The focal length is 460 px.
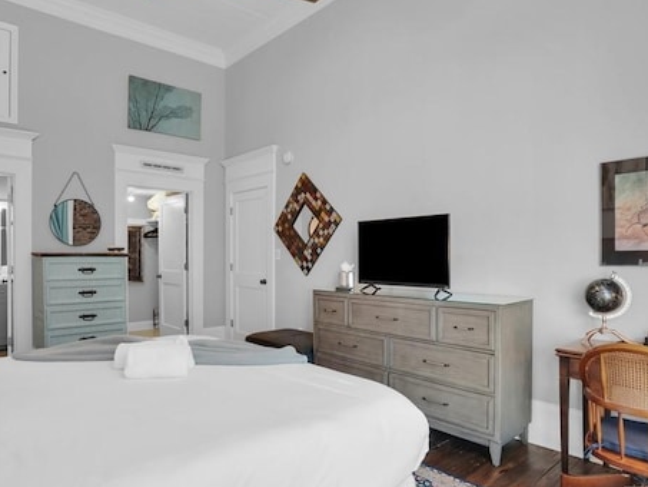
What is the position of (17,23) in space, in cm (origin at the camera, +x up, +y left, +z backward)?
(210, 293, -434)

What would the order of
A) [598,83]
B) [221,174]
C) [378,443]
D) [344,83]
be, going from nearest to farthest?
[378,443], [598,83], [344,83], [221,174]

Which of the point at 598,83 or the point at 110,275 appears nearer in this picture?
the point at 598,83

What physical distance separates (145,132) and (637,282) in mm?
4809

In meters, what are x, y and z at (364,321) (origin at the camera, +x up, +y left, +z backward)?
(-0.57, -0.29, -3.38)

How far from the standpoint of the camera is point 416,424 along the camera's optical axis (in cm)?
170

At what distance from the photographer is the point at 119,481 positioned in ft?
3.47

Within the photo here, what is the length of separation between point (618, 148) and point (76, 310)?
14.8 ft

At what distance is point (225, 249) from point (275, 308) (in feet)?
3.96

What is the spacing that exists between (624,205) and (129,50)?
194 inches

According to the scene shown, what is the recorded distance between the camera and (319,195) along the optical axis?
4496mm

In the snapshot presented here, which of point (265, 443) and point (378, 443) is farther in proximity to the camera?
point (378, 443)

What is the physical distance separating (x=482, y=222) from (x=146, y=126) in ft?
12.6

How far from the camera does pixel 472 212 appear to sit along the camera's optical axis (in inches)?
131

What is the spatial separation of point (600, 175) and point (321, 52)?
2.86 metres

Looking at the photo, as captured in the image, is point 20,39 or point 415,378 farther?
point 20,39

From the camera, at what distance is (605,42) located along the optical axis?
2.73 m

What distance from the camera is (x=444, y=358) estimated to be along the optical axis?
290 centimetres

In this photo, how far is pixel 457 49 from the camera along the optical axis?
11.2 feet

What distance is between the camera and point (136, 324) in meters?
6.99

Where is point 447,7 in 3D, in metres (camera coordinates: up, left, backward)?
(1.77, -0.92, -3.49)

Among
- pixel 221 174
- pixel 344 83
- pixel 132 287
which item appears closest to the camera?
pixel 344 83

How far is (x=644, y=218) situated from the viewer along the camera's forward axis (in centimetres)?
256
